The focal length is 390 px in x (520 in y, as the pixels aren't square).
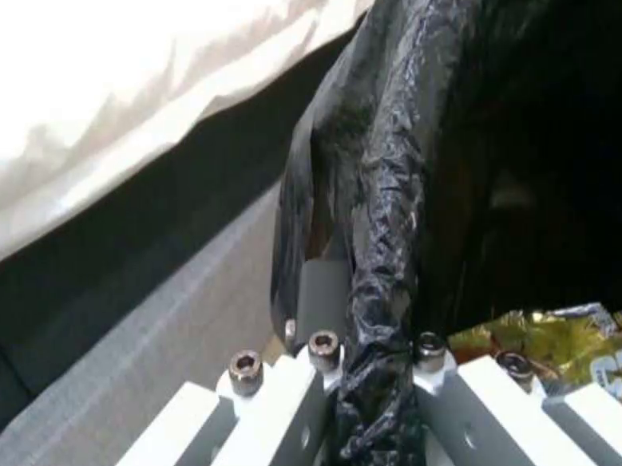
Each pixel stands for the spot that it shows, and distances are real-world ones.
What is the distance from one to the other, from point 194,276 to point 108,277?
3.83 inches

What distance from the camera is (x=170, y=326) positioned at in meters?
0.427

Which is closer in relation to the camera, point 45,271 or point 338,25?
point 45,271

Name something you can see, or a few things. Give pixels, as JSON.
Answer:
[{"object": "gold wrapper", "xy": [597, 353]}]

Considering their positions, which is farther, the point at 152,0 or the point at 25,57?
the point at 152,0

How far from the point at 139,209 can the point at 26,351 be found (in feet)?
0.423

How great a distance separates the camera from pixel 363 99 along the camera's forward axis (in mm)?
143

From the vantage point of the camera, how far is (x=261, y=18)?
15.51 inches

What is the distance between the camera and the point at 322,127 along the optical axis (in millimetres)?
158

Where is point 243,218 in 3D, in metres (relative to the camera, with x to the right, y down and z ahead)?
(-0.086, -0.014, 0.510)

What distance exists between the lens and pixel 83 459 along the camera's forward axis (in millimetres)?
362

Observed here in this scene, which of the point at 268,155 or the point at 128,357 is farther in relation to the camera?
the point at 268,155

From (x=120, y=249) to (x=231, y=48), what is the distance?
7.03 inches

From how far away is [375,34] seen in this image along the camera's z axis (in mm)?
141

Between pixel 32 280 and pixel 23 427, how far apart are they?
9.8cm

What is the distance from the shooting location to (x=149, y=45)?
1.009 feet

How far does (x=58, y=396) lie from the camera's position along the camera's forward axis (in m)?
0.354

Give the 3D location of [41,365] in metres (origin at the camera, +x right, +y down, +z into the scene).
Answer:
(-0.236, 0.087, 0.345)
